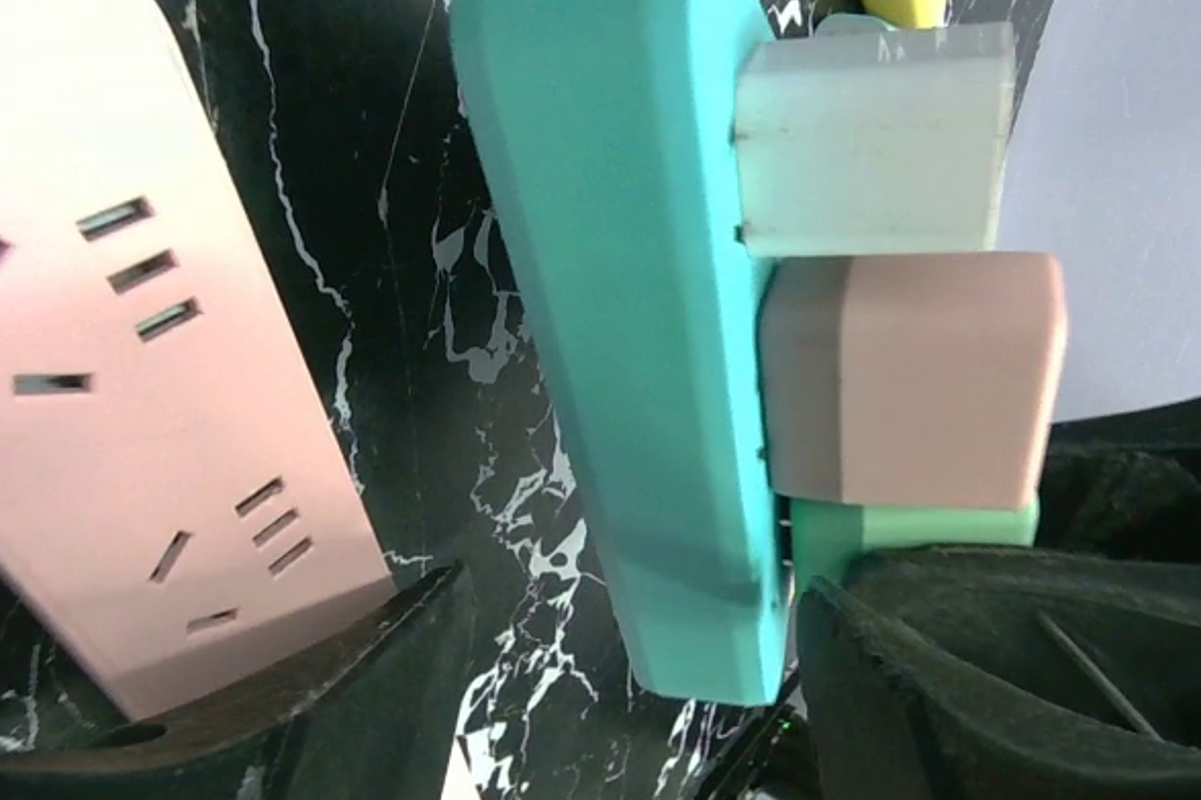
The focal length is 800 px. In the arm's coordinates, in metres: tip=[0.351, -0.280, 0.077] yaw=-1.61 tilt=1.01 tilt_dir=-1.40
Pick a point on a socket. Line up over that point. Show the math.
Socket: at (188, 539)
Spot straight below the gripper: (622, 581)
Offset right in the picture ≈ -0.053 m
Offset up in the picture ≈ 0.036 m
Picture right, in the arm's axes = (cos(yaw), sin(yaw)) = (cos(-1.61), sin(-1.61)) = (-0.039, -0.999)
Picture up, in the arm's axes = (-sin(yaw), cos(yaw)) = (0.999, -0.039)
Move = offset right · picture right + offset up · picture up = -0.053 · (-0.039, -0.999) + 0.036 · (0.999, -0.039) = (0.038, 0.052) m
New position = tip + move = (0.351, -0.280) + (0.038, 0.052) = (0.389, -0.228) m
Distance to move = √(0.038² + 0.052²) = 0.064 m
Lined up to begin with (within 0.02 m)? 0.064 ≥ 0.02, so no
